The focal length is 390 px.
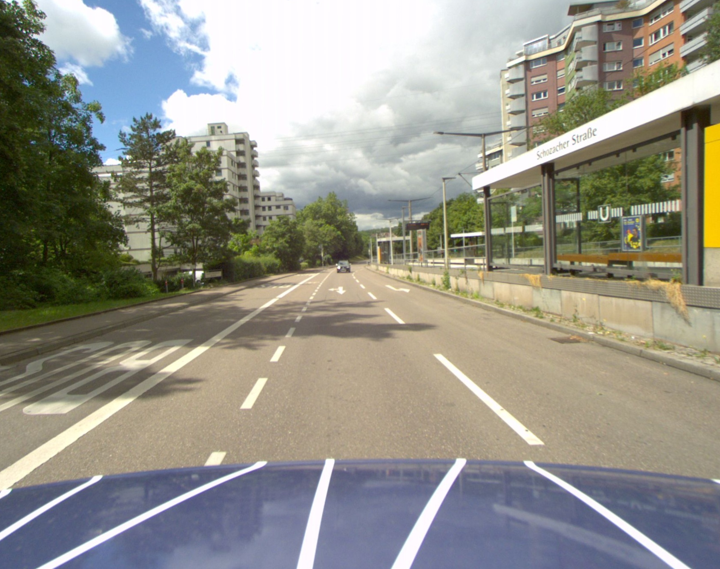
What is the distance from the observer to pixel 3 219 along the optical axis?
13.0 meters

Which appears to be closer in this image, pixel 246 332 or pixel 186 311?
pixel 246 332

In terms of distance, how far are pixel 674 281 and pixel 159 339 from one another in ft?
31.5

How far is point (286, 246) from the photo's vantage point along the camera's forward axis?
47503mm

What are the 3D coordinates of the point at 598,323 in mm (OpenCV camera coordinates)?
(4355, 695, 7605)

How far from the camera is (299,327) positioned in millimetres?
9873

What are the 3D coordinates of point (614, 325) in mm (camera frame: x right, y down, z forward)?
(4416, 702, 7246)

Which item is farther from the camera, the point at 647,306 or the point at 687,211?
the point at 647,306

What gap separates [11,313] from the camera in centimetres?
1360

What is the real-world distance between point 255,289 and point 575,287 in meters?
18.5

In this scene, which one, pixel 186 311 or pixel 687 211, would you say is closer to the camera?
pixel 687 211

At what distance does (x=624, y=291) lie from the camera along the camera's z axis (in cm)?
685

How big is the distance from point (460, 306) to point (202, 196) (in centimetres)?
1734

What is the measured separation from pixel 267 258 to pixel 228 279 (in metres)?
16.5

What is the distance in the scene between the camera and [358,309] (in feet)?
42.3

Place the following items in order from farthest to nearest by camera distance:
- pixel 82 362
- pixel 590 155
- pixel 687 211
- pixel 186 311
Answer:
pixel 186 311
pixel 590 155
pixel 82 362
pixel 687 211

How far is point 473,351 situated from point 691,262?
10.7ft

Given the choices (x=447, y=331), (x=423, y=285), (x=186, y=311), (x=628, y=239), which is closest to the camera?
(x=447, y=331)

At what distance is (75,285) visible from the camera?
17.7m

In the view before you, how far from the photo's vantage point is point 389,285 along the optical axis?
24.0 meters

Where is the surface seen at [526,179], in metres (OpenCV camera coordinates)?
(4.33, -2.79, 10.50)

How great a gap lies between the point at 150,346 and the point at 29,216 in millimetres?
12057

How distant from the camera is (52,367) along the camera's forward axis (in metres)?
6.39
